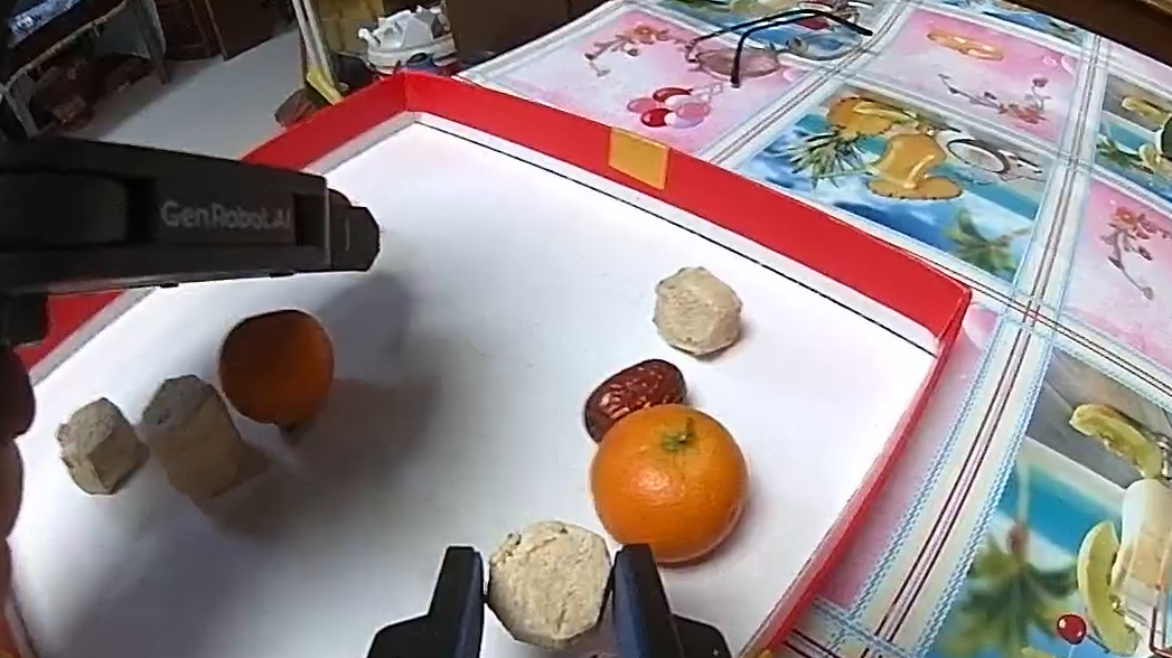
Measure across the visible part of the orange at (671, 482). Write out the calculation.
True size ≈ 3.3 cm
Endpoints: (599, 446), (738, 516)
Size in the image = sqrt((738 - 599)^2 + (516 - 446)^2) = 156 px
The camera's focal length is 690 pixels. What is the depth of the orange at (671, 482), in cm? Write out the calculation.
Depth = focal length * true size / size in the image = 690 * 3.3 / 156 = 14.6 cm
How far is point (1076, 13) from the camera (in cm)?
70.1
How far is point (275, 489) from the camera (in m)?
0.17
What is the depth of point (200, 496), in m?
0.17
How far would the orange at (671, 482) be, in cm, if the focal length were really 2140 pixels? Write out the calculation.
Depth = focal length * true size / size in the image = 2140 * 3.3 / 156 = 45.3 cm
